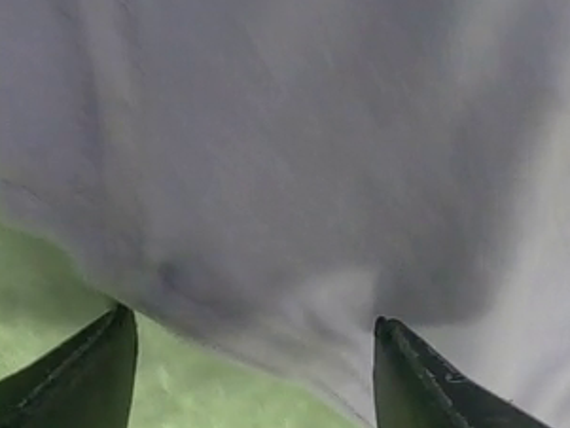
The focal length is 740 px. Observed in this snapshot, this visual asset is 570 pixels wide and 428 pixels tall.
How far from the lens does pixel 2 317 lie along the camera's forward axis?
14.5cm

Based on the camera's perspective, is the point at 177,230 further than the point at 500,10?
Yes

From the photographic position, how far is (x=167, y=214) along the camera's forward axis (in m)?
0.131

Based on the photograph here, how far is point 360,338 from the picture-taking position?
0.160 meters

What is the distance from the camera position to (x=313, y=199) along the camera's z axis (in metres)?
0.132

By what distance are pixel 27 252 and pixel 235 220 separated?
0.126 feet

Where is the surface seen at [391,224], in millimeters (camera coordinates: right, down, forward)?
(20, 2, 139)

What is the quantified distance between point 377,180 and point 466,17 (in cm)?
3.3

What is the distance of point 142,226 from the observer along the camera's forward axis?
0.435ft

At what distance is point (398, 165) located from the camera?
5.09 inches

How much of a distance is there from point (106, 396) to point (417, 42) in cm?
7.6

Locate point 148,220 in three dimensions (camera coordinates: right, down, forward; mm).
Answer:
(-24, 1, 132)

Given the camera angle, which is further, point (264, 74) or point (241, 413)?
point (241, 413)

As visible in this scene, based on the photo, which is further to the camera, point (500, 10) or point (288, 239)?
point (288, 239)

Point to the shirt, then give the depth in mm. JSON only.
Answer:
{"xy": [438, 69], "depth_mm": 116}

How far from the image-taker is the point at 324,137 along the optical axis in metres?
0.123

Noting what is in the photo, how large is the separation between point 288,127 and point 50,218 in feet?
0.147

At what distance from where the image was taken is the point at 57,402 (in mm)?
99
